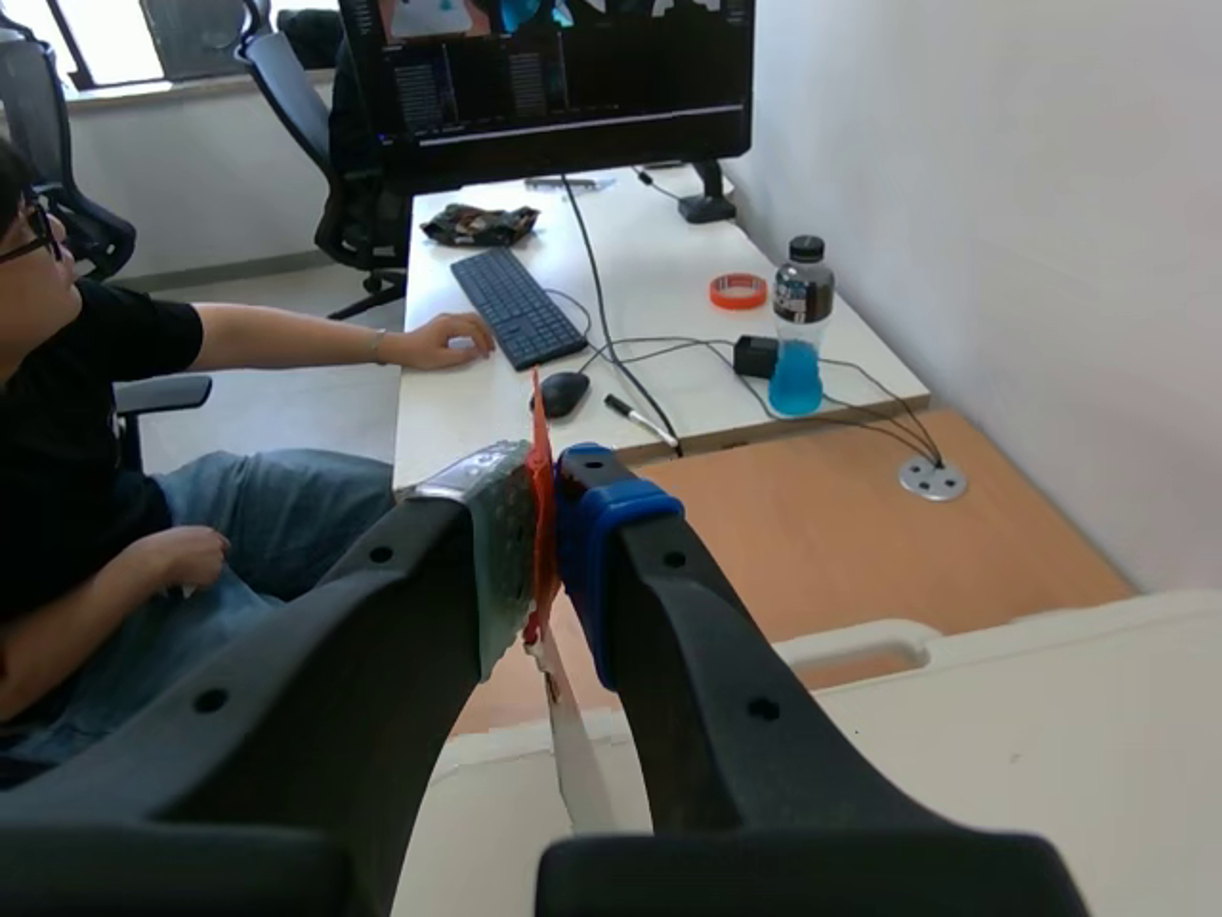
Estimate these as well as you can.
<question>The blue solution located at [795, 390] is the destination. Which way should the mouse be pushed: left or right?</question>
<answer>Right</answer>
<question>With the metal plate located at [940, 486] as the reference, is the mouse to its left or right in the image?</question>
<answer>Left</answer>
<question>The keyboard located at [527, 323] is the destination. Which way should the blue solution be pushed: left or right?</question>
<answer>Left</answer>
<question>To put the keyboard located at [527, 323] at the metal plate located at [940, 486], which way in the frame must it move? Answer with up or down.</question>
<answer>Down</answer>
